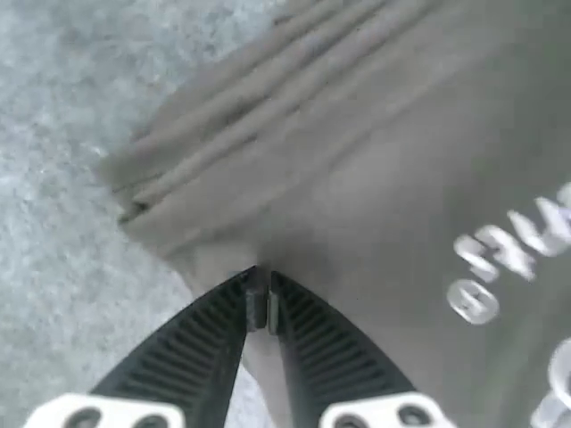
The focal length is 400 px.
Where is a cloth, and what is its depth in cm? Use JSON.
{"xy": [377, 129], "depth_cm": 12.2}
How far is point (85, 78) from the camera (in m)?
0.123
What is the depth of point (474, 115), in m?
0.120
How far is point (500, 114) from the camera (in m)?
0.120
